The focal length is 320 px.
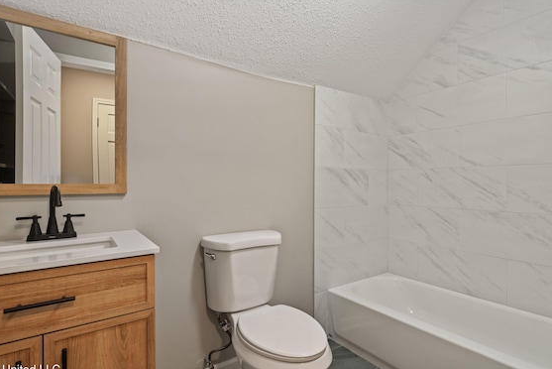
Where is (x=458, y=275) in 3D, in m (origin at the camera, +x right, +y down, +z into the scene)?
(1.28, 0.64, 2.19)

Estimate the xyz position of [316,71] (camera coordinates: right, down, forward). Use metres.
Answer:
(0.29, -0.78, 2.18)

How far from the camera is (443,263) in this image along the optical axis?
2284 millimetres

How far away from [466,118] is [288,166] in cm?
127

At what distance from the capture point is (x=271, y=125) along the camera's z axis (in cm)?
209

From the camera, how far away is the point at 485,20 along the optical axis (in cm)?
202

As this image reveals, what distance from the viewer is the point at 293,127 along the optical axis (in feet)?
7.15

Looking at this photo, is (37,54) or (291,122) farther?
(291,122)

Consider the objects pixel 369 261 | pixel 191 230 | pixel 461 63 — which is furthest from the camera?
pixel 369 261

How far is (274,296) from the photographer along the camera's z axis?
2.13 metres

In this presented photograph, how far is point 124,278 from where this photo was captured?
121 cm

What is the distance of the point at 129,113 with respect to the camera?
1.63 meters

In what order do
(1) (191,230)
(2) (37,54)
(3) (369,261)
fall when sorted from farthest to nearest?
1. (3) (369,261)
2. (1) (191,230)
3. (2) (37,54)

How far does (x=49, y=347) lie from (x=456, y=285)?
7.57 ft

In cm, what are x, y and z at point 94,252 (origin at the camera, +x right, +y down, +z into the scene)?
(-65, 24, 119)

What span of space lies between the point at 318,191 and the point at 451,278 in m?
1.13

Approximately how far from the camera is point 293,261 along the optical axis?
2.21 meters

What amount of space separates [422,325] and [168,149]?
1673 millimetres

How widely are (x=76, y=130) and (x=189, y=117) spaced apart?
1.76ft

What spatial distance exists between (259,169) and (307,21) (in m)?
0.93

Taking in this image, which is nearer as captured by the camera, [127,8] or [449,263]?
[127,8]

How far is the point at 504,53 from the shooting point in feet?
6.28
